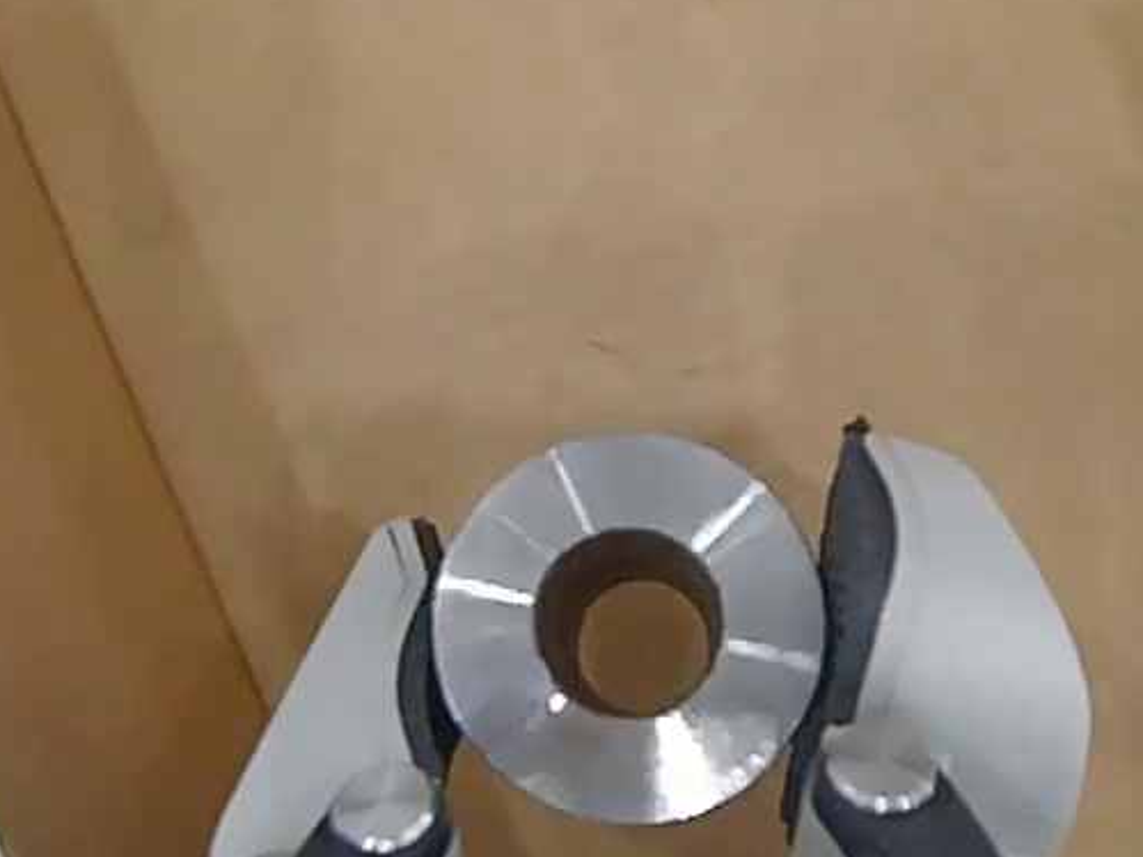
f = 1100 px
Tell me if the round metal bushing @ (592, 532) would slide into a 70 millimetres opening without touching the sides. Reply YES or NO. YES
